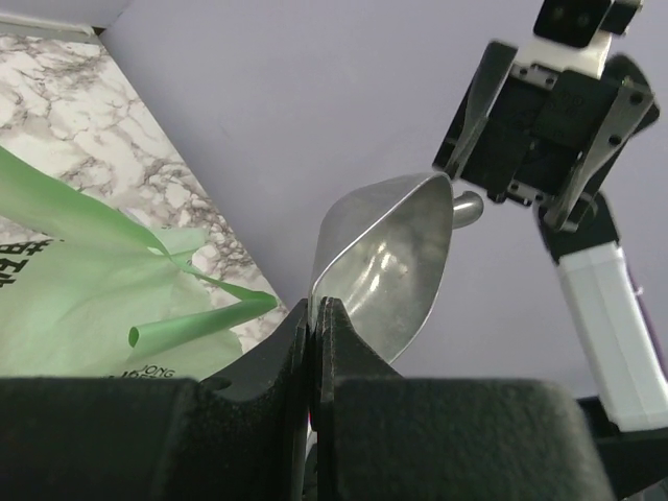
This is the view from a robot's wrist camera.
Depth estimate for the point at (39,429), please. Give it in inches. That's 1.2 inches.
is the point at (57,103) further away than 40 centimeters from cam Yep
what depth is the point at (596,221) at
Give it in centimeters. Roughly 35.6 centimeters.
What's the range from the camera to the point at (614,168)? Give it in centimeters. About 58.7 centimeters from the camera.
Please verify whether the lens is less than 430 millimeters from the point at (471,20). Nope
